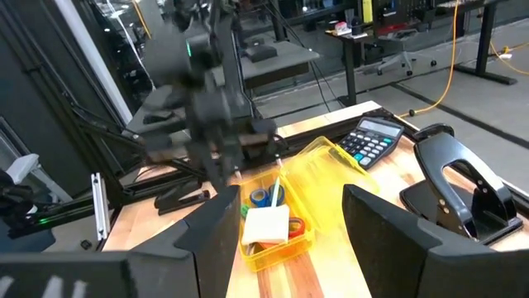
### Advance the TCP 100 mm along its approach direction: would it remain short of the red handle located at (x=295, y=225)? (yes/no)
Yes

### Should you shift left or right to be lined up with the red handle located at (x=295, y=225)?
right

